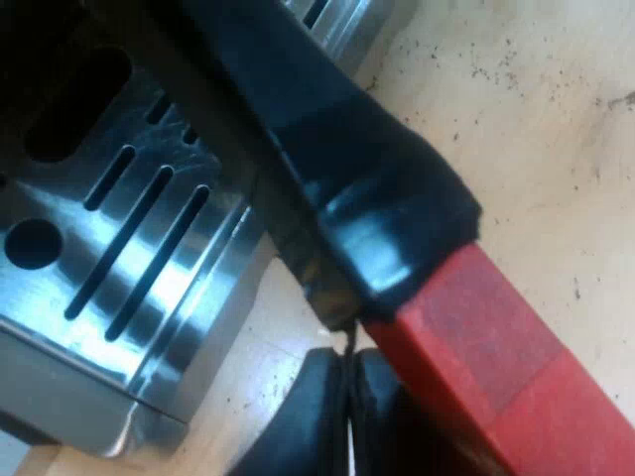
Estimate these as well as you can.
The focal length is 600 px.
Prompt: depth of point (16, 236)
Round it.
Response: approximately 21 centimetres

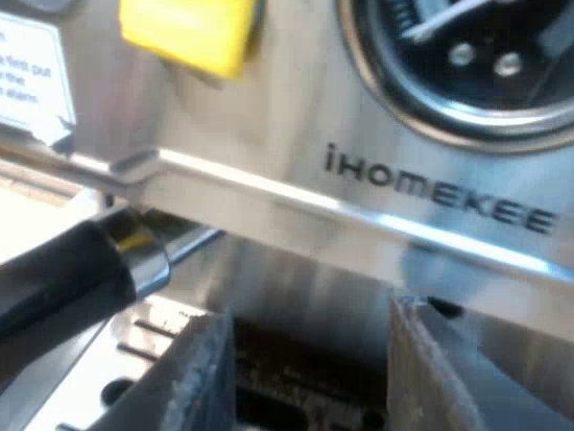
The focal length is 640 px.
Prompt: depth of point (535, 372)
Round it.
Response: approximately 28 centimetres

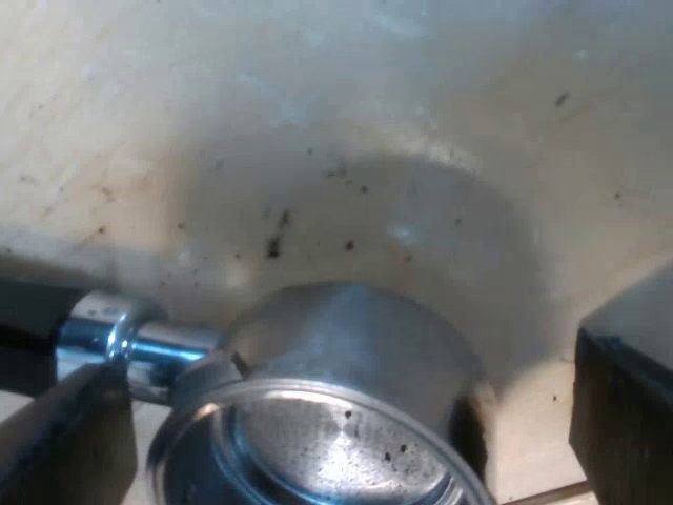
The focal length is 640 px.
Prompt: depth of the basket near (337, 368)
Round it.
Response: approximately 9 centimetres

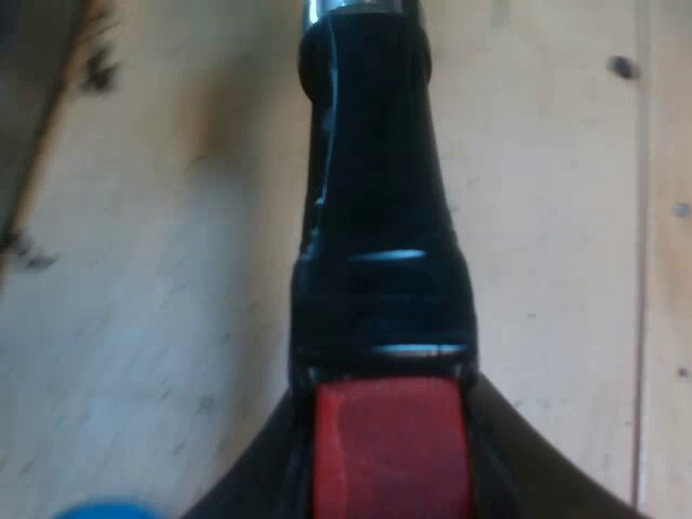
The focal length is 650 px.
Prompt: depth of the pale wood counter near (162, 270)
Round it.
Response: approximately 24 centimetres

